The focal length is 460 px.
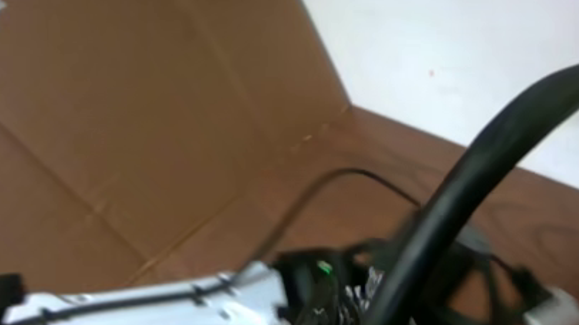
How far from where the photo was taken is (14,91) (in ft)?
2.731

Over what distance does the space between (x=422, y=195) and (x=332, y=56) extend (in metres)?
0.441

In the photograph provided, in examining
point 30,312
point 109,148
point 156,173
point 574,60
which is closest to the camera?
point 30,312

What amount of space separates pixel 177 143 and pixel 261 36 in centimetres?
29.0

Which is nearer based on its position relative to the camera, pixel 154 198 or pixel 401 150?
pixel 401 150

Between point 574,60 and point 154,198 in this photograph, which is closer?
point 574,60

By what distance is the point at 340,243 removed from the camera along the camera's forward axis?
84.4cm

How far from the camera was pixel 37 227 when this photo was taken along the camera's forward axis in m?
0.930

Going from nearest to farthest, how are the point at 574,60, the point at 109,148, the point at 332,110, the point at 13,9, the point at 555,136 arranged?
the point at 574,60
the point at 555,136
the point at 13,9
the point at 109,148
the point at 332,110

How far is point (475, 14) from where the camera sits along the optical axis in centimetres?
63.1

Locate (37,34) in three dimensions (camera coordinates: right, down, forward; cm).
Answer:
(-41.4, -21.3, 81.8)

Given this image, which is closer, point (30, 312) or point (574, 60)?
point (30, 312)

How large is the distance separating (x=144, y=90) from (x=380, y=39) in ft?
1.532

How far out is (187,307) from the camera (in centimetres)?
32.1

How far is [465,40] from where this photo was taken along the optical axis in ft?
2.240

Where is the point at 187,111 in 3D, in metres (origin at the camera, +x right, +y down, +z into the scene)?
(-0.207, -0.106, 0.992)

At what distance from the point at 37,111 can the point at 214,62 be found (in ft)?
1.083

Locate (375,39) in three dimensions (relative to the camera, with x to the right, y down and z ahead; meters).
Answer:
(0.172, -0.244, 0.895)

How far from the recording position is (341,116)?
1.158 m

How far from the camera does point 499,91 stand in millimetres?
694

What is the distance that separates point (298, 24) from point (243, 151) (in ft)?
1.037

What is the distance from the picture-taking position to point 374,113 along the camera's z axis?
43.40 inches

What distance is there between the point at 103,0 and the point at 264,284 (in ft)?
2.290
